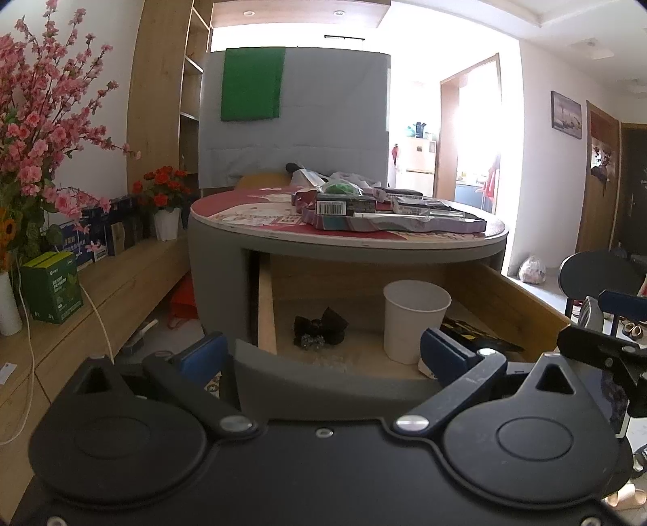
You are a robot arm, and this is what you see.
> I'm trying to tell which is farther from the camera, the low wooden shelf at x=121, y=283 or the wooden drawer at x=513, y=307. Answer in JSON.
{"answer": "low wooden shelf"}
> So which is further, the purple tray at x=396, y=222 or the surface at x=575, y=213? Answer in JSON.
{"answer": "surface at x=575, y=213"}
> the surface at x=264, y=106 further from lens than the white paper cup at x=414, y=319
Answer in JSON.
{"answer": true}
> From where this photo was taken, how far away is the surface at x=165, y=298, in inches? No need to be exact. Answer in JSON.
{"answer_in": 63}
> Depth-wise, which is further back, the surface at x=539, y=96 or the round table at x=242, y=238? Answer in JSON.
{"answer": "surface at x=539, y=96"}
